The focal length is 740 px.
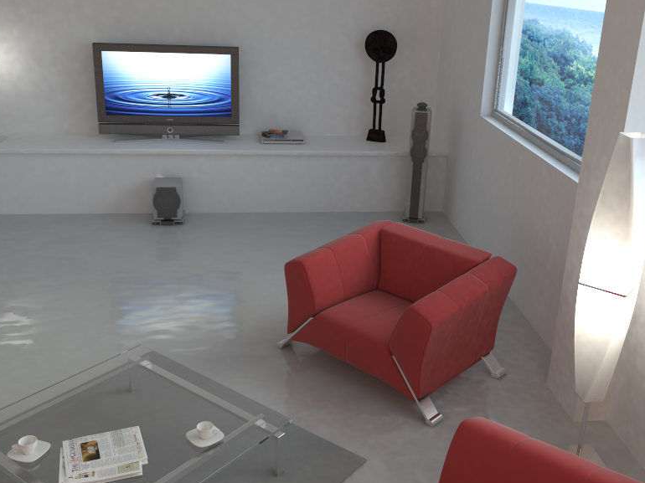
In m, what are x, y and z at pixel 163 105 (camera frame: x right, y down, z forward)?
(-1.55, -1.34, 7.34)

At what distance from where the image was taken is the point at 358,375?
15.3 feet

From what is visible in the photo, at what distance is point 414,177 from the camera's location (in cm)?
717

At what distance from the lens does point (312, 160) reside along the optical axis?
289 inches

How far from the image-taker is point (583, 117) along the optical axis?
4.75 m

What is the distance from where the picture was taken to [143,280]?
5.90 meters

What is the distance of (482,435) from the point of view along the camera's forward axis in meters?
3.00

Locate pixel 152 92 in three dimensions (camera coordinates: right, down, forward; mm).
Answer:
(-1642, -1448, 7283)

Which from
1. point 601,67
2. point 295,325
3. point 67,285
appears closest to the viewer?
point 601,67

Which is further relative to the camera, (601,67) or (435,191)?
(435,191)

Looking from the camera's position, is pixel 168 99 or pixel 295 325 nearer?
pixel 295 325

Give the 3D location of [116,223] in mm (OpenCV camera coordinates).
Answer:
(-1930, -174, 7076)

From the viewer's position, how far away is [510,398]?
4459mm

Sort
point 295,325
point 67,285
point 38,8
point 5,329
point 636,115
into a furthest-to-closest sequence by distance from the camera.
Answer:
point 38,8
point 67,285
point 5,329
point 295,325
point 636,115

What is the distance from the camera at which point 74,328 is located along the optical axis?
5156 mm

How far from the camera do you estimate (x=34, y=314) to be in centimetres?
533

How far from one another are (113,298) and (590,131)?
3568 millimetres

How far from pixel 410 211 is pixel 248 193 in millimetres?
1608

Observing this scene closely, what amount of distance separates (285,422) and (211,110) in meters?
4.40

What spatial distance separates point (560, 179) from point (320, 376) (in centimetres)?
202

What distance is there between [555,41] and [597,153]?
1581 mm

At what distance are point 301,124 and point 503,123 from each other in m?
2.42

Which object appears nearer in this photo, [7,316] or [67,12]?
[7,316]
